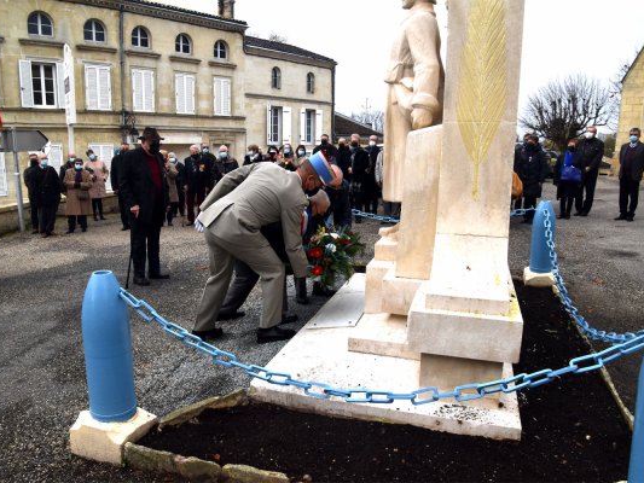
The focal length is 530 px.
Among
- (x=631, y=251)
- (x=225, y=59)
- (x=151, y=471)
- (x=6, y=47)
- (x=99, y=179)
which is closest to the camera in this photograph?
(x=151, y=471)

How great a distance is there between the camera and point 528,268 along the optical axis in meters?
7.09

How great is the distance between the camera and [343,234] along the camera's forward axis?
561 cm

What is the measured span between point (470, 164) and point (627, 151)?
10.2 m

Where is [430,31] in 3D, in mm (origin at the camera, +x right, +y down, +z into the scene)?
(920, -1775, 4542)

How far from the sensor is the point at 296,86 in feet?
114

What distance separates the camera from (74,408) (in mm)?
3847

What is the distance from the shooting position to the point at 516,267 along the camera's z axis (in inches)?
322

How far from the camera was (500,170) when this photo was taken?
3.66 m

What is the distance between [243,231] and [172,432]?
1815 millimetres

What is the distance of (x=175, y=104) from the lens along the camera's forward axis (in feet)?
93.8

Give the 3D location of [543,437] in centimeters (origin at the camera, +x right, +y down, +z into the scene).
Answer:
(135, 120, 329)

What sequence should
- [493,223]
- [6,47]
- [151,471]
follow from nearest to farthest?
1. [151,471]
2. [493,223]
3. [6,47]

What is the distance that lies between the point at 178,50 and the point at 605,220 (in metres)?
23.7

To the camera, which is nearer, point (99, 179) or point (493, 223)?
point (493, 223)

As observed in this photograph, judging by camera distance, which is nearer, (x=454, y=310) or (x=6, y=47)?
(x=454, y=310)

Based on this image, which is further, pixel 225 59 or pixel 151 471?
pixel 225 59

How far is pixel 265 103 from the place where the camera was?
32938mm

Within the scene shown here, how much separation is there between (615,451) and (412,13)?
366 cm

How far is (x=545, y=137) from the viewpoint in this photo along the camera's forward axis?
146ft

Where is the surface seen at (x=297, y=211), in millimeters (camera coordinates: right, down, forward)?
(-214, -261, 4700)

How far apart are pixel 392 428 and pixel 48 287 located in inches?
225

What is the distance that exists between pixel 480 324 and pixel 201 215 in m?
2.70
